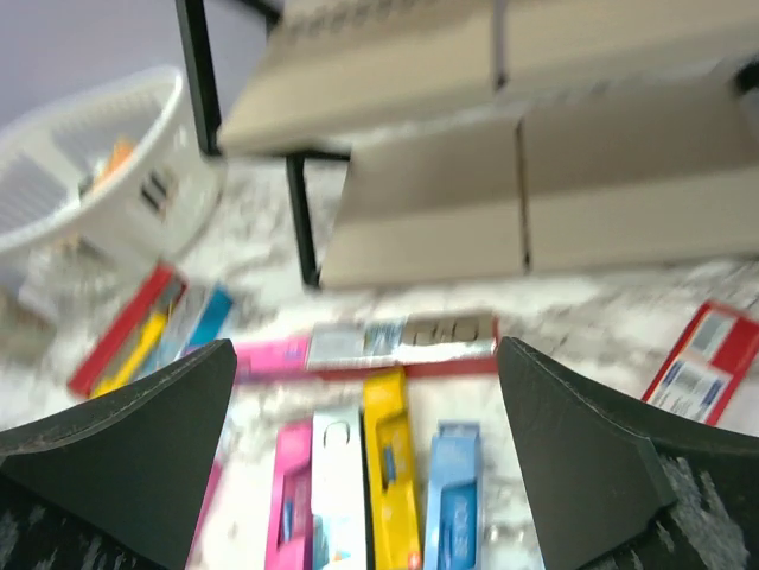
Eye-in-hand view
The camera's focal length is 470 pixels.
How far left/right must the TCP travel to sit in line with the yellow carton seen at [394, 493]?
0.6 in to the right
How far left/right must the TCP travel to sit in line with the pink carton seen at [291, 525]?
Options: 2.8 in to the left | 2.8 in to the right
2.8 in to the left
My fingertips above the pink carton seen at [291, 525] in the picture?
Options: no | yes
yes
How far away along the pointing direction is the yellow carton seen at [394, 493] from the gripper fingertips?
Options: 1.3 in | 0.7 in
1.3 in
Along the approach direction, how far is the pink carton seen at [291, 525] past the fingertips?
0.7 in
